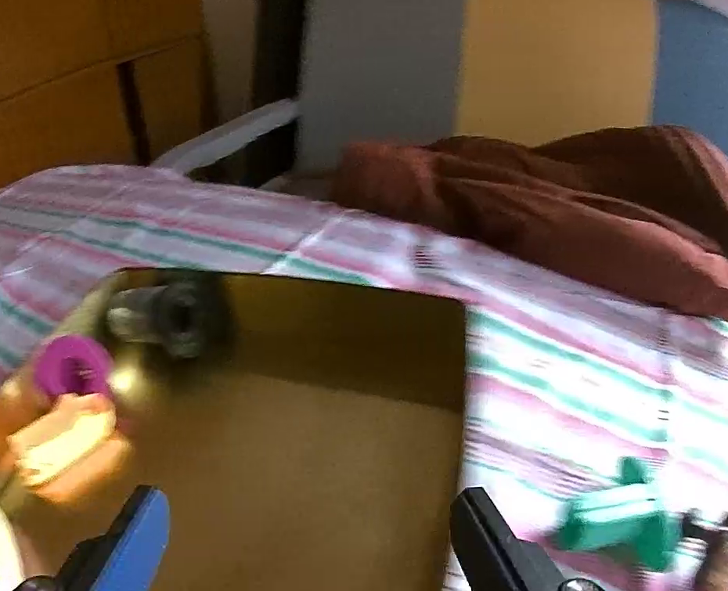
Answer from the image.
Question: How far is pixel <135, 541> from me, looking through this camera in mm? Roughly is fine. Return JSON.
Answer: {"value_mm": 82}

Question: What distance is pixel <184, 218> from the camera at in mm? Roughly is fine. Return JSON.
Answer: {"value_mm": 535}

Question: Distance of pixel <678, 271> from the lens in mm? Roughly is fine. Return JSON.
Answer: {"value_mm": 371}

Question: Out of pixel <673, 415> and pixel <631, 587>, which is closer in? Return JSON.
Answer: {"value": "pixel <631, 587>"}

